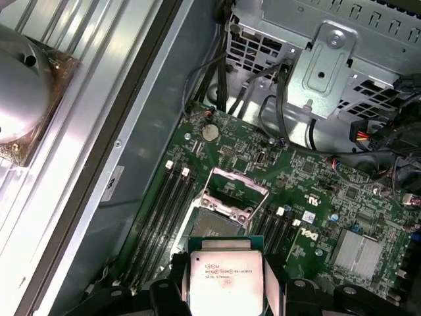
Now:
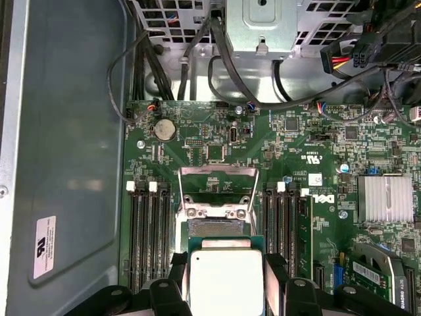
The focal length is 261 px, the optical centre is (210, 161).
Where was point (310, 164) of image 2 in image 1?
[309, 203]
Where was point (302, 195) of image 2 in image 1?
[293, 224]
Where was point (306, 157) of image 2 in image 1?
[308, 197]
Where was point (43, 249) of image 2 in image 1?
[111, 185]
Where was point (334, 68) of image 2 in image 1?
[357, 139]
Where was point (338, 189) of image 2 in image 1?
[323, 231]
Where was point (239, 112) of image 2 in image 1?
[271, 142]
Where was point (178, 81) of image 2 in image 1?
[234, 98]
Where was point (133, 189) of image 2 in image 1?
[169, 167]
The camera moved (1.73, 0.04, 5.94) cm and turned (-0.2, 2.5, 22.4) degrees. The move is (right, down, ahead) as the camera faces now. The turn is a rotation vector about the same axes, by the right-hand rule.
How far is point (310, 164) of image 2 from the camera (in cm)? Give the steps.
Match in image 1: (309, 203)
Lens distortion: small
Without the rotation = (309, 203) rotated by (0.2, -2.5, -22.4) degrees = (305, 163)
Shift in x = 305 - 310 = -5 px, too small to triangulate
Depth by eye ≈ 25.0 cm
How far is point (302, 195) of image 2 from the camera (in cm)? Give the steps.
Match in image 1: (293, 224)
Lens distortion: small
Without the rotation = (293, 224) rotated by (0.2, -2.5, -22.4) degrees = (298, 189)
Shift in y = 189 - 195 = -6 px, too small to triangulate
Depth by eye ≈ 22.9 cm
